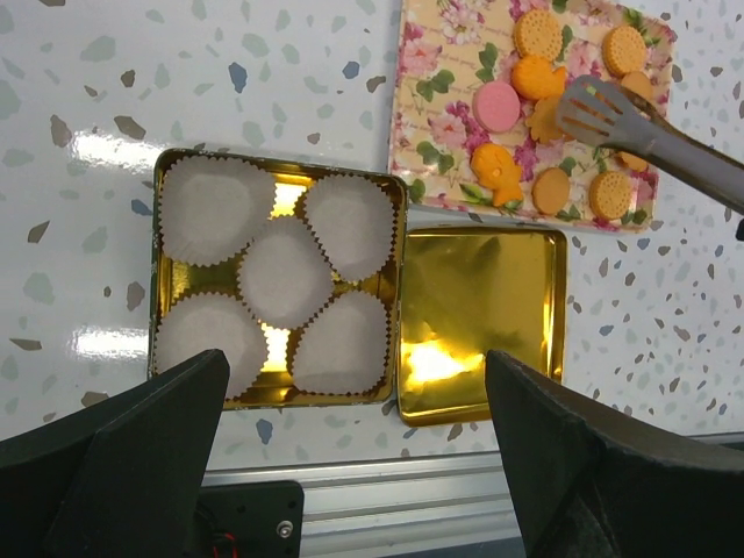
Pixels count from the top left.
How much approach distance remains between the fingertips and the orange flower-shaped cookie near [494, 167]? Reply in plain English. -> Counting only the direction the gripper points, the orange flower-shaped cookie near [494, 167] is ahead of the jaw tips by 10.1 inches.
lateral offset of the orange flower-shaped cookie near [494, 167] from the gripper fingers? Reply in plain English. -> Measured sideways from the fingers, the position of the orange flower-shaped cookie near [494, 167] is 4.3 inches to the right.
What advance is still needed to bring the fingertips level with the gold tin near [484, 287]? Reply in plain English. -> The fingertips would come level with the gold tin near [484, 287] after a forward move of 7.7 inches.
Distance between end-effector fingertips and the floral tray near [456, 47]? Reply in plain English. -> The floral tray is located 13.3 inches from the end effector's fingertips.
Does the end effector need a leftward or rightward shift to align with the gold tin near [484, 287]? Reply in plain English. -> To bring the tool in line with the gold tin near [484, 287], nudge it right.
